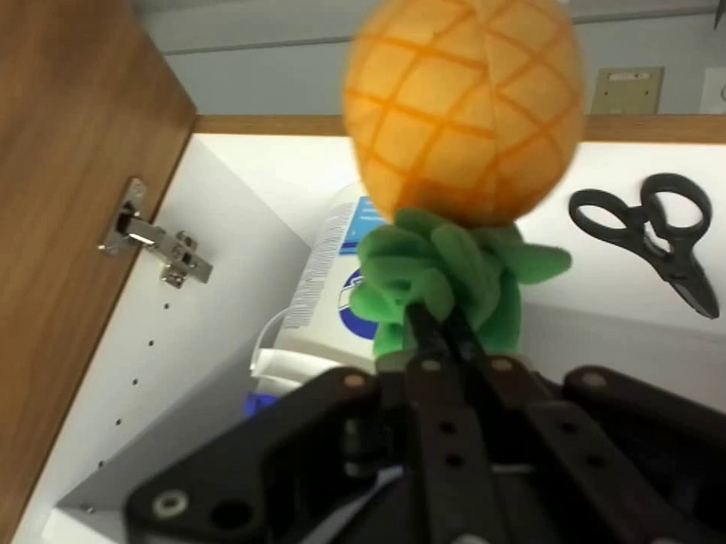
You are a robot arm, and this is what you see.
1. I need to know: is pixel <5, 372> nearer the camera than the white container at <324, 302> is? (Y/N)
Y.
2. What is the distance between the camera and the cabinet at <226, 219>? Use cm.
Around 47.6cm.
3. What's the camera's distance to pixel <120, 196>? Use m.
It's about 0.358m away.
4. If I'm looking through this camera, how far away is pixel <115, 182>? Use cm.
I'd say 35.1cm.
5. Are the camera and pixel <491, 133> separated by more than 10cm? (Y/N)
Y.
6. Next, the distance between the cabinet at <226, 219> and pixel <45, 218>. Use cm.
Estimated: 18.6cm.
